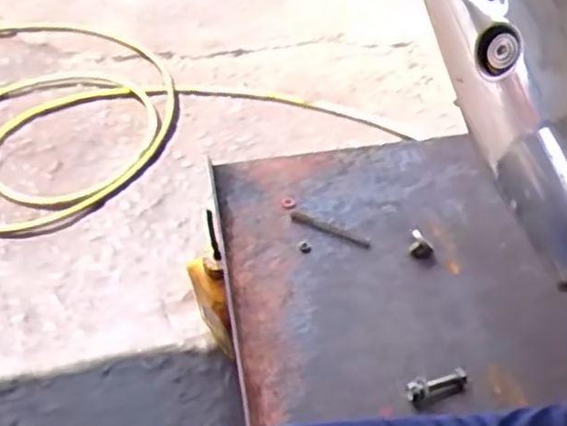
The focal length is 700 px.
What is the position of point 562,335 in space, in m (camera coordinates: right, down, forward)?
(0.252, 0.110, 0.629)

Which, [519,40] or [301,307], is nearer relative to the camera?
[519,40]

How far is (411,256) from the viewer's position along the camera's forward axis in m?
0.660

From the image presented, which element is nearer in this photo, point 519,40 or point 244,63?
point 519,40

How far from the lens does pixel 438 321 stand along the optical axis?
60.0cm

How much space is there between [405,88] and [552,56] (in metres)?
1.367

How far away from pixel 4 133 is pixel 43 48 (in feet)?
1.128

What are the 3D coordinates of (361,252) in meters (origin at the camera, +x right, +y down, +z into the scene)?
(0.075, 0.037, 0.667)

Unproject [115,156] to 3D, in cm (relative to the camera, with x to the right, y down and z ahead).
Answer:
(-33.9, -11.5, 141.9)

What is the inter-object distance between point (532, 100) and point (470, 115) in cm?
3.2

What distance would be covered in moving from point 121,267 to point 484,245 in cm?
72.0

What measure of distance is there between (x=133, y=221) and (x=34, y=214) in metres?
0.182

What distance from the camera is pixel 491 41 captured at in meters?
0.297

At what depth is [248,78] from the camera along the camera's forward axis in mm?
1580

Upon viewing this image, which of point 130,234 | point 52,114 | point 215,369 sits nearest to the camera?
point 215,369

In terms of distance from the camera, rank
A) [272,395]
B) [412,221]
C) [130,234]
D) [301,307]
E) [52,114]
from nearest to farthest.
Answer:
[272,395]
[301,307]
[412,221]
[130,234]
[52,114]

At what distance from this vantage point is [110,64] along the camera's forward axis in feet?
5.284

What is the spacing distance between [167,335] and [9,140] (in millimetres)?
577

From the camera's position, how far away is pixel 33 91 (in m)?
1.526

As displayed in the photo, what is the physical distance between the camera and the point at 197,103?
1516 mm

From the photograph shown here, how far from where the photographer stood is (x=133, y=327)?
1.113 meters

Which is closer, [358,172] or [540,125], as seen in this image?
[540,125]

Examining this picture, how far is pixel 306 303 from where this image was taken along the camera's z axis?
2.055 feet
